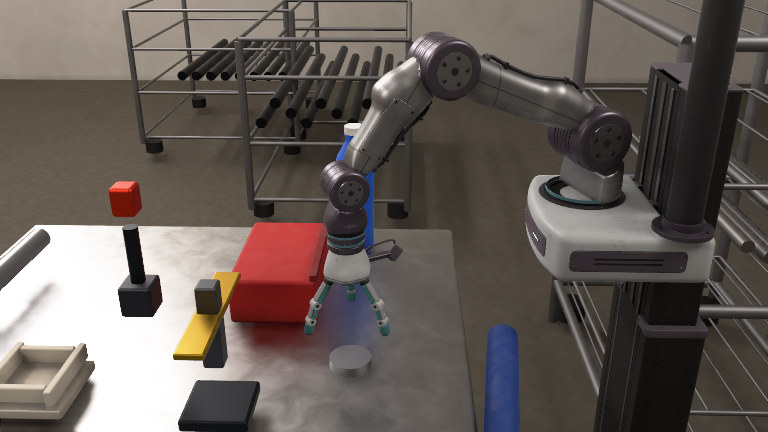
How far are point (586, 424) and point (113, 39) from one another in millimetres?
5797

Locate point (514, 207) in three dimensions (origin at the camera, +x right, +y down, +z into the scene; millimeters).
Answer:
(719, -47, 3996)

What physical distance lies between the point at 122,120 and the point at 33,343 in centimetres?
461.4

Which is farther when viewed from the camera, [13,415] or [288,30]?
[288,30]

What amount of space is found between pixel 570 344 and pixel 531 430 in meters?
0.54

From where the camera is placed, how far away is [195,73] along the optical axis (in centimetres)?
450.3

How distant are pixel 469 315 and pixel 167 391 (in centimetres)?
194.8

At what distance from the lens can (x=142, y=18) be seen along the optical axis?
656.6 centimetres

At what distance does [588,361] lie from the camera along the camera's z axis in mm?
2335

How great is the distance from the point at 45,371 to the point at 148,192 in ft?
10.45

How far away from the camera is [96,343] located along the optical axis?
50.10 inches

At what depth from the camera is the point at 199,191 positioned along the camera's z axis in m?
4.22

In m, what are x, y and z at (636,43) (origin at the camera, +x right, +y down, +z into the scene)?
(2.270, -1.551, 6.518)

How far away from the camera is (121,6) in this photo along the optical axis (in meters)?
6.53

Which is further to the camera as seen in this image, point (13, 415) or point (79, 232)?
point (79, 232)

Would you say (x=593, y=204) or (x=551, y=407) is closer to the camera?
(x=593, y=204)

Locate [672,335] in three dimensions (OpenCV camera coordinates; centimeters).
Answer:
(48.6, 20.1, 122.0)

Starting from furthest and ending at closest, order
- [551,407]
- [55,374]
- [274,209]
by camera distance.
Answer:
[274,209]
[551,407]
[55,374]

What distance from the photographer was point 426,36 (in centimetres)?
105.8

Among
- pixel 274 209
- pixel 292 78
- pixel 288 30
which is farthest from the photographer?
pixel 288 30

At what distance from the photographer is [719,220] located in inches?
75.05

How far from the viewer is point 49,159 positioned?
15.547 ft

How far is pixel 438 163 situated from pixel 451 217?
858 millimetres
